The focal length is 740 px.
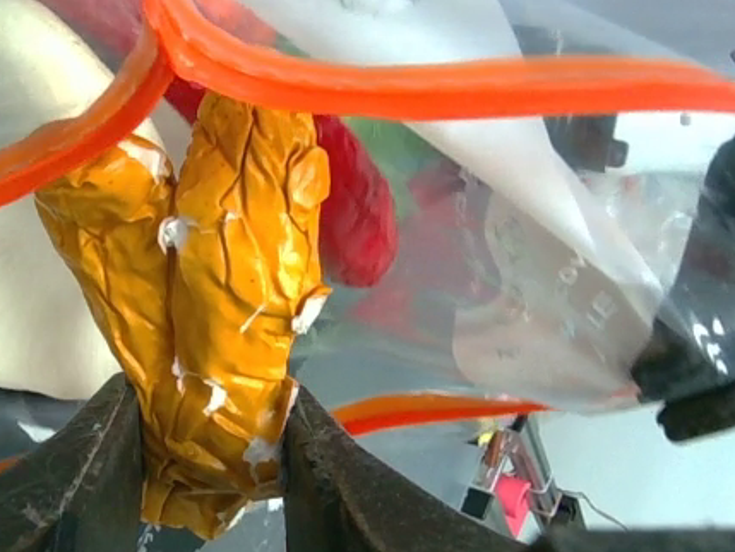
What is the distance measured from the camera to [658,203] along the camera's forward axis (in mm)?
113

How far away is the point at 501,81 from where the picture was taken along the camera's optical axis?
0.099 metres

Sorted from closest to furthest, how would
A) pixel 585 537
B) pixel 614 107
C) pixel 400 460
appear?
pixel 585 537, pixel 614 107, pixel 400 460

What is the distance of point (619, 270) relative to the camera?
114 millimetres

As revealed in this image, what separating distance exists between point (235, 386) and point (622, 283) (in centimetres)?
5.9

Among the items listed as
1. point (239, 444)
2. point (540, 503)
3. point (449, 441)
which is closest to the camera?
point (239, 444)

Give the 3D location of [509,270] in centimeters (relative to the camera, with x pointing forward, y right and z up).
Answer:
(12.5, 2.2, 0.1)

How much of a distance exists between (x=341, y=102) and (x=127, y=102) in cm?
2.9

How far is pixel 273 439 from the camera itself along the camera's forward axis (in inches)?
4.79

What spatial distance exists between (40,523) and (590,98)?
0.081 meters

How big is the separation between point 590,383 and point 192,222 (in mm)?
69

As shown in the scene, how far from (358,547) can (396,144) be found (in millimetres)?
74

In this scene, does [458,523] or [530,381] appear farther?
[530,381]

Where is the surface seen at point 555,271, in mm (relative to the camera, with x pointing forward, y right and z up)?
(120, 28, 1)

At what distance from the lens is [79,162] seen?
10.2cm

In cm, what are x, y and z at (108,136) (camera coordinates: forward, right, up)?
(10.0, -3.6, 2.0)

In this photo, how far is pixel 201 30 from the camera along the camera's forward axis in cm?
9.7

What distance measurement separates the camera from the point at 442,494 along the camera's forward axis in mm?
768

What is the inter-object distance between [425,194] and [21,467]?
76 mm

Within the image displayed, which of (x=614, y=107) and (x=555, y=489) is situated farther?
(x=555, y=489)

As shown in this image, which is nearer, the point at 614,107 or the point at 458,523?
the point at 458,523

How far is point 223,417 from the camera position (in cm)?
11.8

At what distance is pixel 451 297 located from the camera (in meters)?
0.134
